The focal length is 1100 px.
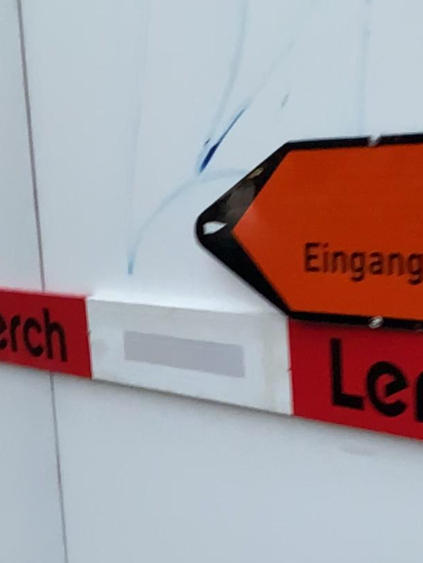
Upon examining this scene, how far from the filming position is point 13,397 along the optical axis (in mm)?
2225

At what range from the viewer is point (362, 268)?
1434 mm

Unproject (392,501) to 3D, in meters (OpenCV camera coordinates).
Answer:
(0.24, 0.30, 1.47)

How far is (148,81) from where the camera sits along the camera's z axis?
178 centimetres

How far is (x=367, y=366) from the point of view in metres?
1.46

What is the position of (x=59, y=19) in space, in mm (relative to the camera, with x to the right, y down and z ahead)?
(-255, -446, 1922)

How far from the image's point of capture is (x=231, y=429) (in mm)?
1723

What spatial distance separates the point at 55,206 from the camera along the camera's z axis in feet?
6.60

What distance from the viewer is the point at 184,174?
174cm

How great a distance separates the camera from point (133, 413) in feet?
6.29

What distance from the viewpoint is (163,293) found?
1.81 metres
